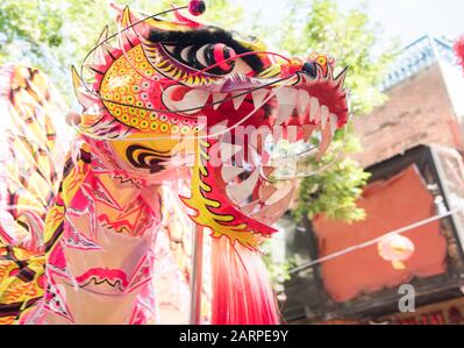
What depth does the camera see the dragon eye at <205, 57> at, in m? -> Around 1.969 metres.
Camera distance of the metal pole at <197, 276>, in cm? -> 212.1 centimetres, roughly.
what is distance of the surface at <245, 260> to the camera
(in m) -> I'd say 2.015 metres.
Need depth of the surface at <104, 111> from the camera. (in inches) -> Roughly 81.8 inches.
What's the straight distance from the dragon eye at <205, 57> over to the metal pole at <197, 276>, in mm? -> roughly 618 millimetres
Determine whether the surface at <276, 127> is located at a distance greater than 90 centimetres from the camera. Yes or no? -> yes
